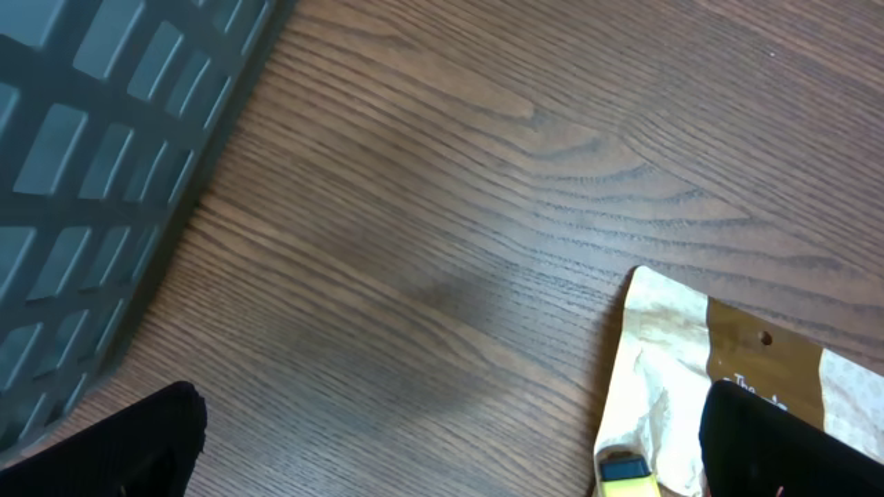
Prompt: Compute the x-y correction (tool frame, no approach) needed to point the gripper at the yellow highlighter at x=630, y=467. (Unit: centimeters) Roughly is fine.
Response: Right: 9 cm, down: 11 cm.

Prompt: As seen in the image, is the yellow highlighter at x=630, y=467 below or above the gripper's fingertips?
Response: Below.

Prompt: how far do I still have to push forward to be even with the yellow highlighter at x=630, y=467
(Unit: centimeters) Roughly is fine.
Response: 7 cm.

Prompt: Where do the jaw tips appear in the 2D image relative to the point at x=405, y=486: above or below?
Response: Above.

